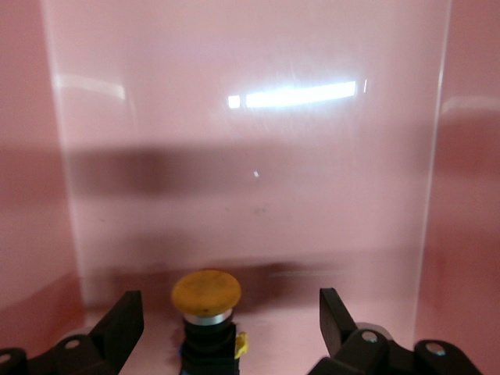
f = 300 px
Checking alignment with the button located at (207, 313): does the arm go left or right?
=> left
